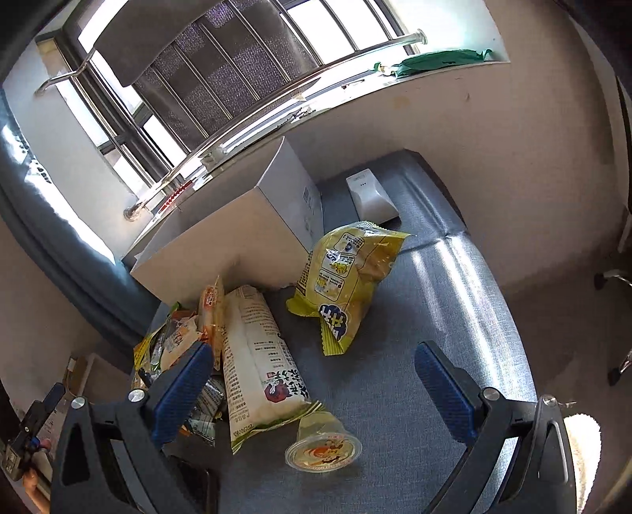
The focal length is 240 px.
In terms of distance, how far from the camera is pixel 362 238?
0.568ft

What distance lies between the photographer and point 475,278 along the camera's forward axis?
0.535 ft

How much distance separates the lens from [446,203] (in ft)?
0.780

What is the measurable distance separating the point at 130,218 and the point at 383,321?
39.18 inches

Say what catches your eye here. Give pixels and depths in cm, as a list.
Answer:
- small jelly cup (322, 446): 11.4 cm
- long white bag (256, 356): 18.3 cm
- yellow chip bag (343, 285): 17.0 cm

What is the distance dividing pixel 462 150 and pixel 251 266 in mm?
432

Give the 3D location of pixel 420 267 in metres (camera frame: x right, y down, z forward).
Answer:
(0.097, -0.006, 0.202)

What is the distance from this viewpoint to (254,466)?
0.149m

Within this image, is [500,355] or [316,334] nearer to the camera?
[500,355]

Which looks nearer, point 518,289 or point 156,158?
point 518,289

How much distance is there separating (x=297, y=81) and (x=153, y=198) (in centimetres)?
79.7

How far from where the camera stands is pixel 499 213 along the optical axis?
17.04 inches

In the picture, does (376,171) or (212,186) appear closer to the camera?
(376,171)

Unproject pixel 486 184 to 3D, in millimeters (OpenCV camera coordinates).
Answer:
(372, -188, 391)

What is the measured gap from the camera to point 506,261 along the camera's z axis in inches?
20.92

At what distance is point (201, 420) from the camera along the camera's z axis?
15.3 centimetres

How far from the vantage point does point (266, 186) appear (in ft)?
0.658

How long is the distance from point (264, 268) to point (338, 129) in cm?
28.3
